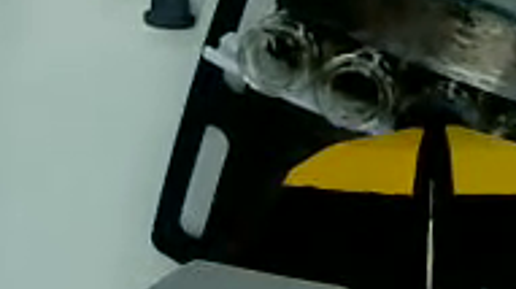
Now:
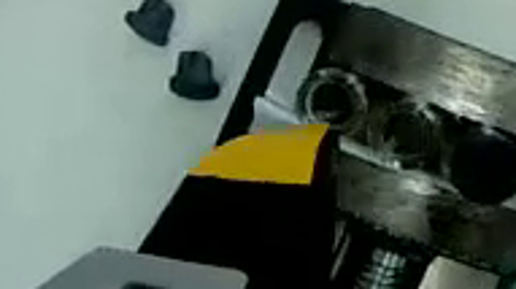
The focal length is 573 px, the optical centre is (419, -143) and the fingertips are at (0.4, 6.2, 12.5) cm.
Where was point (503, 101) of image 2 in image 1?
[470, 52]
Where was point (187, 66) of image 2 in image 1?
out of view
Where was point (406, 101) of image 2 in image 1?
[362, 52]
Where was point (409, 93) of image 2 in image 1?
[367, 43]
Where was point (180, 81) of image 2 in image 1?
[155, 13]
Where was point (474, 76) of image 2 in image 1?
[444, 27]
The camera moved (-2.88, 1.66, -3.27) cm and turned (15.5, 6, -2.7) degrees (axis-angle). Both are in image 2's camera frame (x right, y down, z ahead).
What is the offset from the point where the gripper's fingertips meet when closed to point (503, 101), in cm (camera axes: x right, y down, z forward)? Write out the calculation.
Same point in image 1: (470, 52)
Lens distortion: significant, but it mostly cancels in the depth
Corrected for the turn = (470, 52) rotated by (-15.5, -6, 2.7) degrees = (398, 248)
Shift in y = 248 - 101 = 147 px
Pixels from centre = 248 - (-143) = 391 px
Depth = (focal length * move down - pixels from centre * move ahead) / shift = (573 * 1.66 - 391 * (-3.27)) / 147 = (951.18 - (-1278.57)) / 147 = 2229.75 / 147 = 15.2 cm
Right of the camera ≈ 2.4 cm
Down from the camera ≈ 7.0 cm
From the fingertips = (right, down, depth) - fingertips = (2.4, 7.0, 15.2) - (0.4, 6.2, 12.5) = (2.0, 0.8, 2.7) cm
Between the fingers? no
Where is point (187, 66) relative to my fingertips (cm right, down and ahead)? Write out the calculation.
Same point in image 1: out of view, so can't triangulate
Depth ≈ 18.6 cm
Right of the camera ≈ -8.4 cm
Down from the camera ≈ 7.6 cm
From the fingertips = (right, down, depth) - fingertips = (-8.4, 7.6, 18.6) - (0.4, 6.2, 12.5) = (-8.8, 1.4, 6.1) cm
Between the fingers? no
